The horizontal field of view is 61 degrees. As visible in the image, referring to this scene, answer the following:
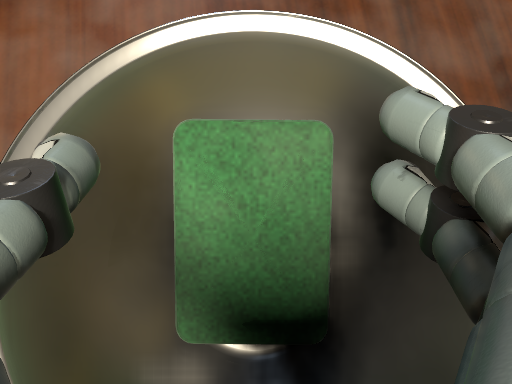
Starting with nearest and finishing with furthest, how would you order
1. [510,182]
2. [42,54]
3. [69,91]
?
1. [510,182]
2. [69,91]
3. [42,54]

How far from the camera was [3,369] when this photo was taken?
0.224 ft

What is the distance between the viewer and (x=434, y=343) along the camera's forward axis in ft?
0.548

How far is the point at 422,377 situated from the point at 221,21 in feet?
0.506

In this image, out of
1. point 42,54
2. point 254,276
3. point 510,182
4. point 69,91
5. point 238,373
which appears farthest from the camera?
point 42,54

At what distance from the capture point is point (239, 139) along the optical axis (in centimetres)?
17.4

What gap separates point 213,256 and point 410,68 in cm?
10.5

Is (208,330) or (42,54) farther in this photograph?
(42,54)

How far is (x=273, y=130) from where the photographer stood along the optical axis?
0.173m

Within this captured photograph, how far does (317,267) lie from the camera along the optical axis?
18.0 centimetres

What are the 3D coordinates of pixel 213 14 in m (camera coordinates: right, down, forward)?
(-0.016, -0.067, 0.166)

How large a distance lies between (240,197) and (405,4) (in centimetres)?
18.7

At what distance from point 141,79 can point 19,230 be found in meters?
0.096

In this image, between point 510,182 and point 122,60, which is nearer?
point 510,182

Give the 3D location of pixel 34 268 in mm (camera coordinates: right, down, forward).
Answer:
(-80, 28, 158)

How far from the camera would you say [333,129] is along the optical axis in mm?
203

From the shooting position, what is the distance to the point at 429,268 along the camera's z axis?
0.598 ft

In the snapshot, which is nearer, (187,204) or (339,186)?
(187,204)

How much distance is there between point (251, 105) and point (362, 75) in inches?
2.15

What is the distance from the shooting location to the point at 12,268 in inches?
3.56

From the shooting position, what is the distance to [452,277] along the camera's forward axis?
101mm

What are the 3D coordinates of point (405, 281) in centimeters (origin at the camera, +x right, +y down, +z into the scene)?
(6.6, 3.9, 19.2)

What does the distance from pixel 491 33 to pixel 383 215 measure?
6.08 inches
